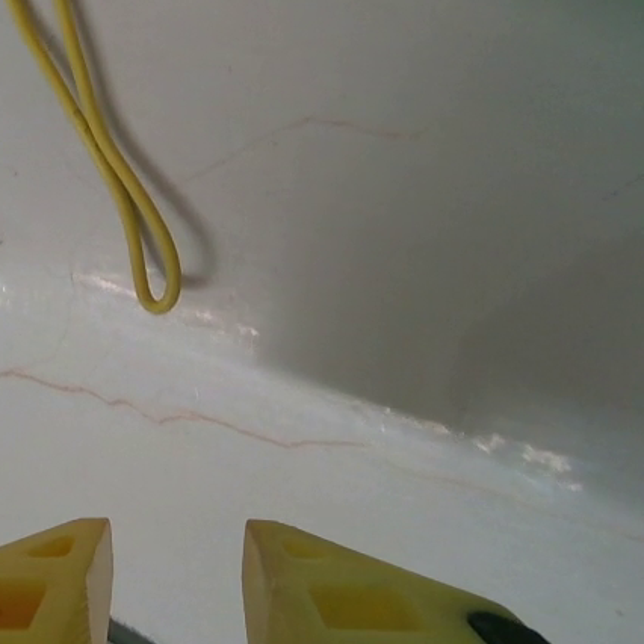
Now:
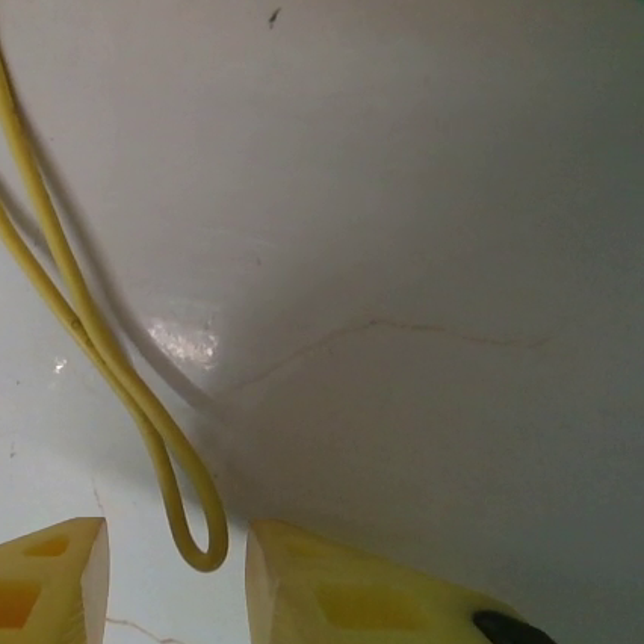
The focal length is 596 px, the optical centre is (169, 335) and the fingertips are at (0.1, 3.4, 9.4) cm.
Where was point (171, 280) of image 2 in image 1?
[157, 83]
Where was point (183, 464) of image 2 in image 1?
[153, 229]
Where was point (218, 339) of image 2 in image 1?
[188, 133]
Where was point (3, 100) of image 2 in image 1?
out of view
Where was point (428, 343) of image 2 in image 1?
[343, 137]
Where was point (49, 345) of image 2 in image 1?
[47, 139]
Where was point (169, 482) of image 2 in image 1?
[137, 245]
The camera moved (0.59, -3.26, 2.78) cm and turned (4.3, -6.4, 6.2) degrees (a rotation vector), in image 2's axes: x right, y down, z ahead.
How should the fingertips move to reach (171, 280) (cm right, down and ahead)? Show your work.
Match in image 1: (157, 83)
Lens distortion: small
Corrected for the turn = (157, 83) rotated by (-4.3, 6.4, -6.2) degrees = (199, 133)
Parallax in y = 133 − 280 = -147 px
Pixels from centre = 133 − 335 = -202 px
Depth = (focal length × move down − pixels from centre × move ahead) / parallax = (596 × (-3.26) − (-202) × 2.78) / (-147) = (-1942.96 − (-561.56)) / (-147) = -1381.4 / (-147) = 9.4 cm
Right of the camera = (x − centre x) × depth / focal length = (171 − 169) × 9.4 / 596 = 0.0 cm
Down from the camera = (y − centre y) × depth / focal length = (280 − 335) × 9.4 / 596 = -0.9 cm
From the fingertips = (right, down, depth) − fingertips = (0.0, -0.9, 9.4) − (0.1, 3.4, 9.4) = (-0.1, -4.3, 0.0) cm
Between the fingers? no
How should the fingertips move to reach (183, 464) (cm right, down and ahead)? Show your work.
Match in image 1: (153, 229)
Lens distortion: small
Corrected for the turn = (153, 229) rotated by (-4.3, 6.4, -6.2) degrees = (211, 273)
Parallax in y = 273 − 464 = -191 px
Pixels from centre = 273 − 335 = -62 px
Depth = (focal length × move down − pixels from centre × move ahead) / parallax = (596 × (-3.26) − (-62) × 2.78) / (-191) = (-1942.96 − (-172.36)) / (-191) = -1770.6 / (-191) = 9.3 cm
Right of the camera = (x − centre x) × depth / focal length = (183 − 169) × 9.3 / 596 = 0.2 cm
Down from the camera = (y − centre y) × depth / focal length = (464 − 335) × 9.3 / 596 = 2.0 cm
From the fingertips = (right, down, depth) − fingertips = (0.2, 2.0, 9.3) − (0.1, 3.4, 9.4) = (0.1, -1.4, -0.1) cm
Between the fingers? maybe
